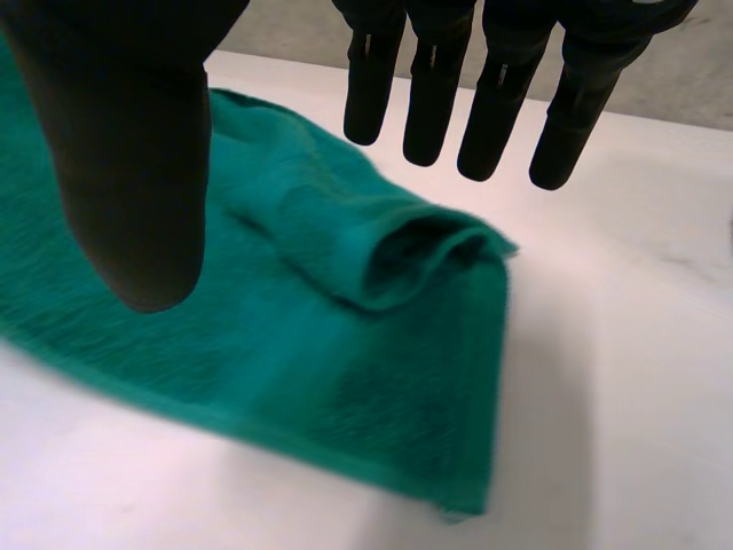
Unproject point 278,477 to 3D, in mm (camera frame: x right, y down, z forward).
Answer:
(-28, 69, 150)

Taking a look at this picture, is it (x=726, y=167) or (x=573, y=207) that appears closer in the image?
(x=573, y=207)

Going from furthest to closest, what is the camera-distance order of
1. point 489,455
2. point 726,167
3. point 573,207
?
point 726,167
point 573,207
point 489,455

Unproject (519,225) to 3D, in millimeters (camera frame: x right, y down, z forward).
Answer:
(105, -31, 301)

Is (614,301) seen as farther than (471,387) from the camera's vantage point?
Yes

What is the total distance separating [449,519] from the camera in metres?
0.14

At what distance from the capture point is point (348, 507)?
0.14m

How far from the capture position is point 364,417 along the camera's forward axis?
0.17 metres

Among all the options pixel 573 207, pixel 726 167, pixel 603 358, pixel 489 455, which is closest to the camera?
pixel 489 455

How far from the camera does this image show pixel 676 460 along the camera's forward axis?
0.525 feet

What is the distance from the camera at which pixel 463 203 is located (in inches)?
12.74

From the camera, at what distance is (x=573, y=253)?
0.903ft

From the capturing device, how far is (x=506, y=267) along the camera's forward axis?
0.826 feet

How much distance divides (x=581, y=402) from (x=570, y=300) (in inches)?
2.76

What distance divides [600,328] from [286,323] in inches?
5.95

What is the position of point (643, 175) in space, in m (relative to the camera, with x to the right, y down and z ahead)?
(0.246, -0.084, 0.392)

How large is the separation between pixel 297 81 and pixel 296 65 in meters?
0.12

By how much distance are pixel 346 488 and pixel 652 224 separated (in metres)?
0.29

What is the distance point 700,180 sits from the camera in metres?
0.39

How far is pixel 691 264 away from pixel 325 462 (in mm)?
252

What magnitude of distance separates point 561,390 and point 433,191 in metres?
0.19

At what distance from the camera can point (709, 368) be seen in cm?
19.9

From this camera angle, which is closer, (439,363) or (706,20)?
(439,363)
